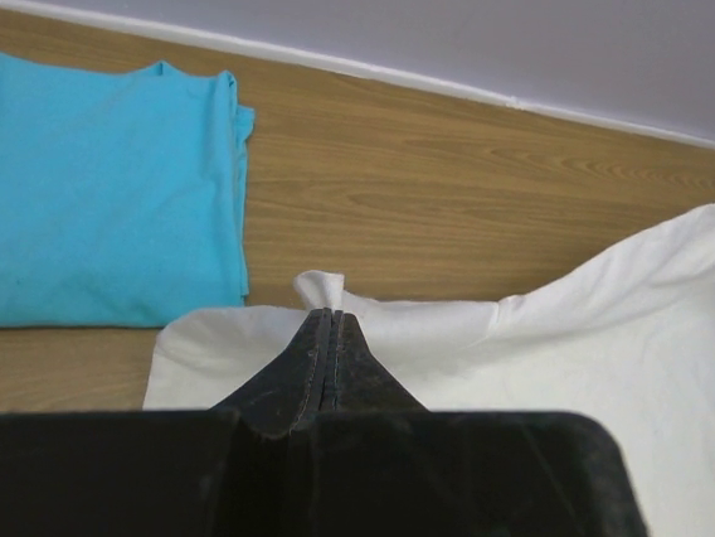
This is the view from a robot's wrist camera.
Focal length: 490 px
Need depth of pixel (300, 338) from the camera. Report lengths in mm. I'd say 118 millimeters.
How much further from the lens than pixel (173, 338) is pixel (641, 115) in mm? I'd say 311 millimeters.
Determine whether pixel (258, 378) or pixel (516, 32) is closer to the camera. The closer one is pixel (258, 378).
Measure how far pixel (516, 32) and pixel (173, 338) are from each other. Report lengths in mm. It comes to 426 millimeters.
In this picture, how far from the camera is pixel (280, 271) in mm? Pixel (280, 271) sits about 375 millimeters away.
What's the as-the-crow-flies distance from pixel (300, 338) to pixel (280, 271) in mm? I'd say 261 millimeters.
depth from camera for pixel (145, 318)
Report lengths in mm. 318 millimeters.
